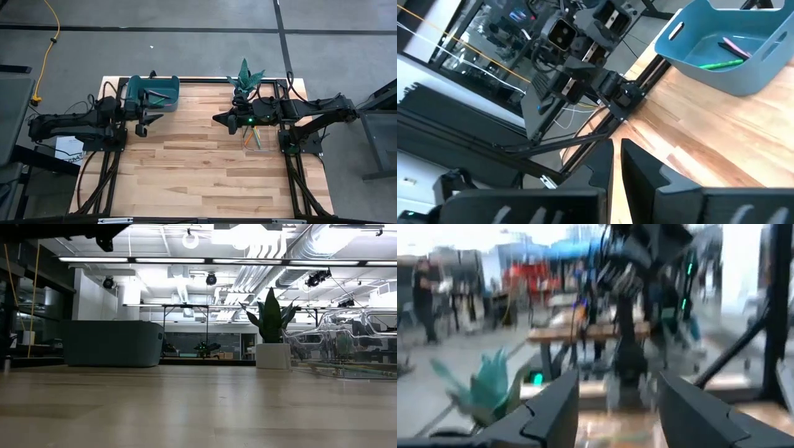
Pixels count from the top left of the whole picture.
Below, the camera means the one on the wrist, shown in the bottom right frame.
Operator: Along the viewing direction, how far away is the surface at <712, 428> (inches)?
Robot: 2.6 in
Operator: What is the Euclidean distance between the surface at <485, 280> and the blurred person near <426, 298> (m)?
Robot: 0.957 m
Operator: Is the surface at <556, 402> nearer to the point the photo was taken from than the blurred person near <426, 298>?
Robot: yes
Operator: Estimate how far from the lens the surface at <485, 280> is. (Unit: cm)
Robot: 481.6 cm
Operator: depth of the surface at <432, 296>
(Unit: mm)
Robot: 4698 mm
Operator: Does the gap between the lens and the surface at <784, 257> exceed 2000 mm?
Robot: no
